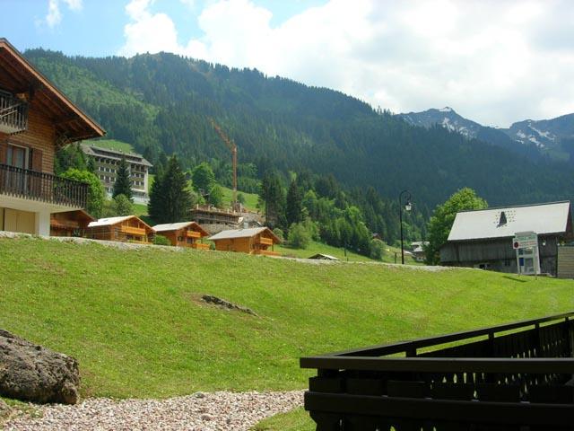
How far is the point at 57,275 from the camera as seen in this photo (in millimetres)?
24078

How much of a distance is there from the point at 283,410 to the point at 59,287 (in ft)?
41.5

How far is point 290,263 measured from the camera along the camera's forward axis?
127 feet

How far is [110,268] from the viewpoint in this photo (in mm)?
27172

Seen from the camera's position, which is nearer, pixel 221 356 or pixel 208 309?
pixel 221 356

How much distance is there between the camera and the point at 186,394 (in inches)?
587

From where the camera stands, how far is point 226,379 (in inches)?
669

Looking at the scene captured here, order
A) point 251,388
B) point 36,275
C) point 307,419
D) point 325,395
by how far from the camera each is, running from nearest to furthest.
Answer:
1. point 325,395
2. point 307,419
3. point 251,388
4. point 36,275

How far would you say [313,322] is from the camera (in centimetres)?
2661

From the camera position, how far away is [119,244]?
3198 centimetres

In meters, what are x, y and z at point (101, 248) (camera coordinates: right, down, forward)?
(-9.04, 1.60, 30.31)

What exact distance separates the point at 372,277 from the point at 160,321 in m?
22.1

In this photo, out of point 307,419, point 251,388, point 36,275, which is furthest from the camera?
point 36,275

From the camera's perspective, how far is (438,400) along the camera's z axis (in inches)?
191

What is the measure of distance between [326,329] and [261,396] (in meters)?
11.1

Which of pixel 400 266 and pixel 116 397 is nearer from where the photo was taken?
pixel 116 397

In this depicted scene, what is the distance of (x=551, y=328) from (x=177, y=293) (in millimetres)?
16662

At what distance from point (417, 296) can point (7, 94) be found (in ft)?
87.2

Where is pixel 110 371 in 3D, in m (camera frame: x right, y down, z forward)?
(-4.41, 3.89, 15.54)

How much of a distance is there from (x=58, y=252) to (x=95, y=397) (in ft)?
49.8

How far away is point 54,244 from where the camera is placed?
1126 inches

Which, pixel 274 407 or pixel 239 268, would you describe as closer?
pixel 274 407

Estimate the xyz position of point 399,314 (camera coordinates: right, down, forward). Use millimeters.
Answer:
(5763, 5074, 31797)
